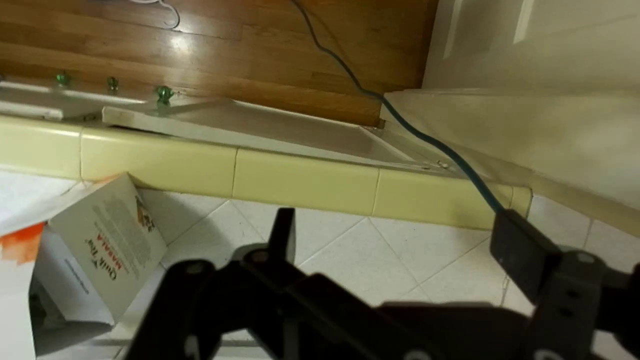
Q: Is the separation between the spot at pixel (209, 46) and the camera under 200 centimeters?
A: yes
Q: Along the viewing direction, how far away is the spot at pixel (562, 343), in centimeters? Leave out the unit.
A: 7
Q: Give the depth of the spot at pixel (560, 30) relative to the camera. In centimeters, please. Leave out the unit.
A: 61
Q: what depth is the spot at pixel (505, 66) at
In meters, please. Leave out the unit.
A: 0.77
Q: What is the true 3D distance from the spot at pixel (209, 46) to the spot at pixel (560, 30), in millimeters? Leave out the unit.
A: 1000
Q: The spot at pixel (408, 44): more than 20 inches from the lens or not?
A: yes
